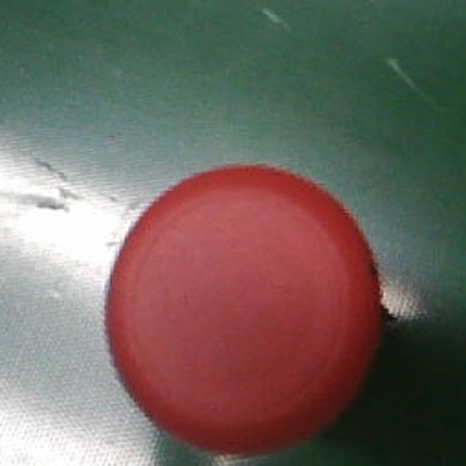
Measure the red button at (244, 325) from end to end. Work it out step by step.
Actual span ≈ 3.5 cm
Endpoints: (244, 167), (244, 454)
Span in pixels = 454 - 167 = 287 px
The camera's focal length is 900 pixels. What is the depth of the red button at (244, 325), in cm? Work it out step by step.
Depth = focal length · actual span / span in pixels = 900 · 3.5 / 287 = 11.0 cm
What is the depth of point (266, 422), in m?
0.105
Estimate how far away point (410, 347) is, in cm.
18.9
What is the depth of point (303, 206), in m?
0.112
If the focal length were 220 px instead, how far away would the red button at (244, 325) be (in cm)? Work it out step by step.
Depth = focal length · actual span / span in pixels = 220 · 3.5 / 287 = 2.7 cm
